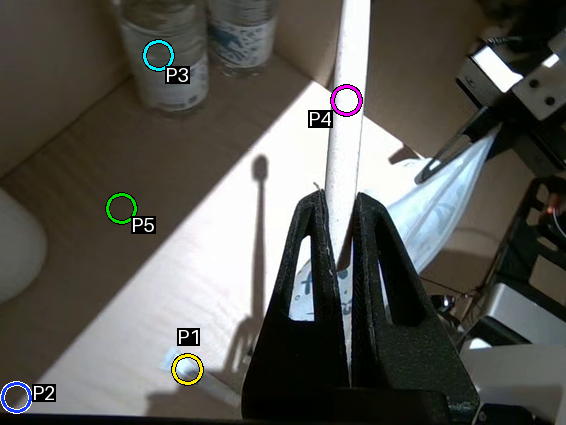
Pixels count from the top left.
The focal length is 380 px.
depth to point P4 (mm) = 115
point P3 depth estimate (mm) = 323
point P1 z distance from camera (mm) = 326
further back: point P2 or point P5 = point P5
